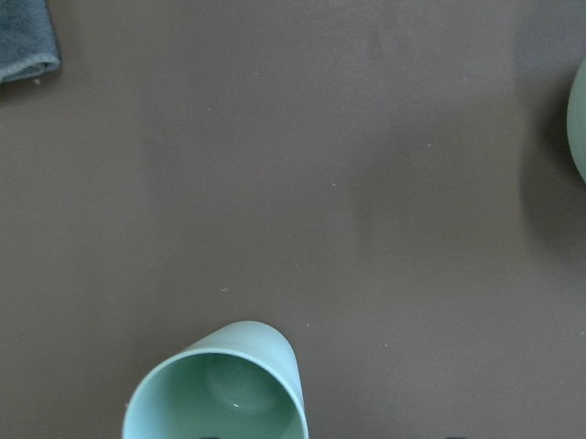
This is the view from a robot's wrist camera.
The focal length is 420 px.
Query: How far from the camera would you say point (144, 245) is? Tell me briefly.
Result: 26.0 centimeters from the camera.
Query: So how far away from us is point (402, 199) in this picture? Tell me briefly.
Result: Somewhere near 24.7 centimeters.
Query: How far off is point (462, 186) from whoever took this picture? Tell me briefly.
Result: I'd say 24.5 centimeters.
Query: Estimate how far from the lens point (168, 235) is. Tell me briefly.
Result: Estimated at 25.8 centimeters.
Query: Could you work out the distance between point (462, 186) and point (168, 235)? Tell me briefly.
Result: Straight line: 17.7 centimeters.
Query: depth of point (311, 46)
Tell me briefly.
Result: Roughly 25.0 centimeters from the viewpoint.
